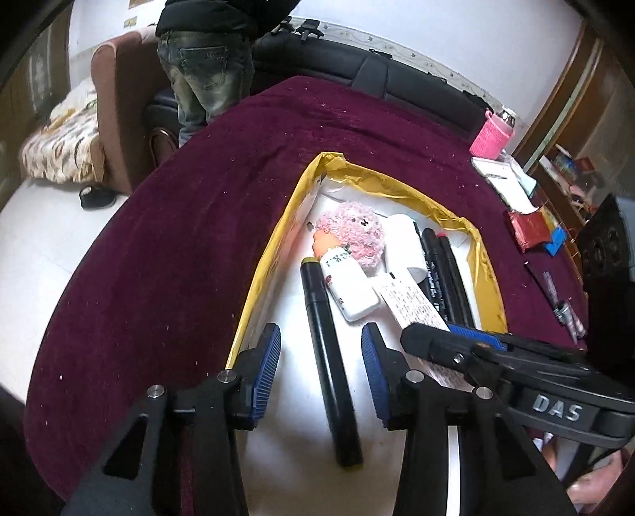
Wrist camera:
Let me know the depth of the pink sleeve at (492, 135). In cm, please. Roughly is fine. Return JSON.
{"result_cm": 43}
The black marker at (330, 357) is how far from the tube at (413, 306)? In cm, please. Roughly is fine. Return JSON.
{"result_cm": 6}
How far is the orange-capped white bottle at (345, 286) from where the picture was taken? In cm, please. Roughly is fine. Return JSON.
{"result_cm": 16}
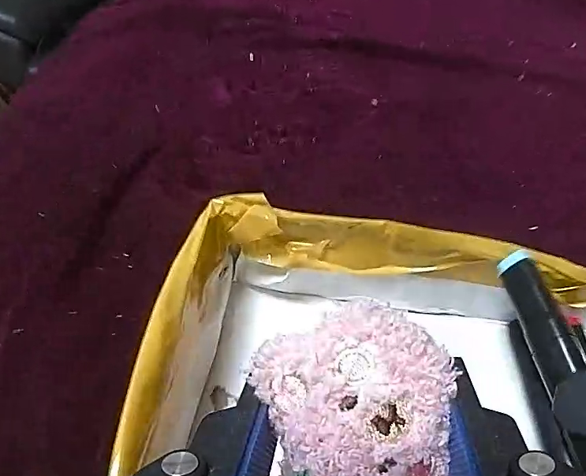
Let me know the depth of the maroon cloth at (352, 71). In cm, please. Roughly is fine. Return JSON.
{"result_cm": 31}
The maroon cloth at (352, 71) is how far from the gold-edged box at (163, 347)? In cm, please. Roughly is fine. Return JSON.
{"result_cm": 24}
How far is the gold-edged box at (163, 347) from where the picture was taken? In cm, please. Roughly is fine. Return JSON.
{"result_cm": 13}
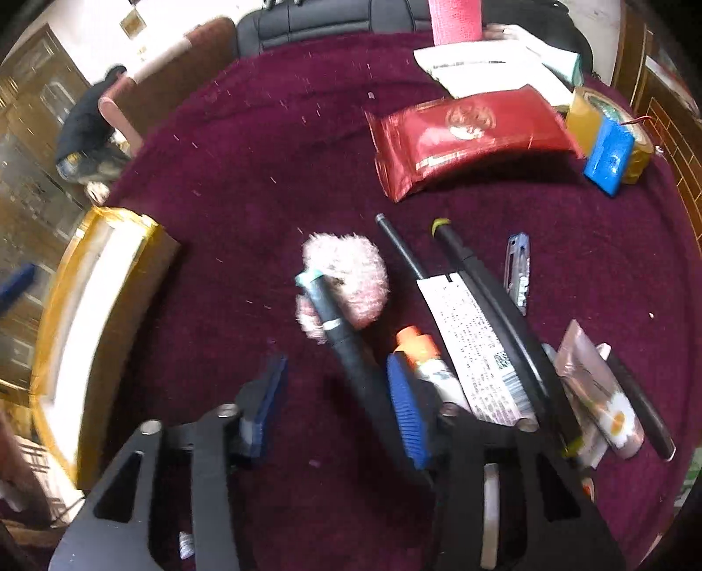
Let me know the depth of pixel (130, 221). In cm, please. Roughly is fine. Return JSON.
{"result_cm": 21}
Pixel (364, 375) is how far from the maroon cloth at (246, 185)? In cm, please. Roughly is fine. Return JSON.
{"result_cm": 20}
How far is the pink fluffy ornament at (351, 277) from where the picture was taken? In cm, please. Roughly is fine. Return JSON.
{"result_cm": 13}
